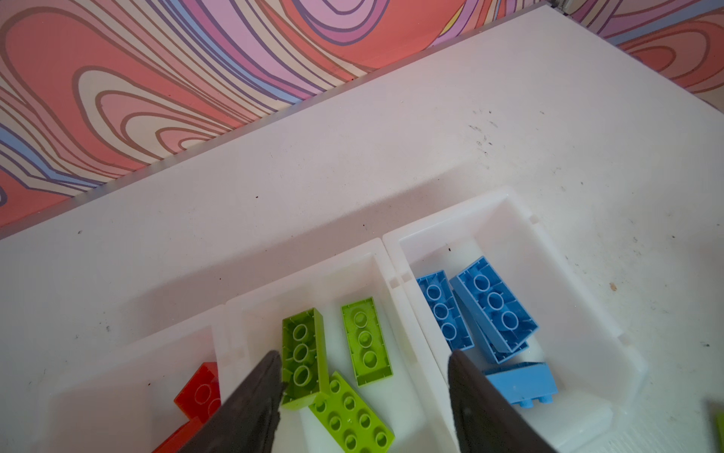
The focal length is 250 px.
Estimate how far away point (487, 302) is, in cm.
20.3
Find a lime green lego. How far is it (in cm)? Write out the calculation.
Position in the image: (368, 351)
Endpoints: (349, 346), (383, 337)
Apparent size = √((383 - 349)² + (346 - 337)²) = 35 px
Real size ≈ 3.2 cm
Distance from the camera = focal length × real size / apparent size = 250 × 3.2 / 35 = 22.9 cm
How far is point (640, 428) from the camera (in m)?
0.208
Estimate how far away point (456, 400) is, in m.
0.086
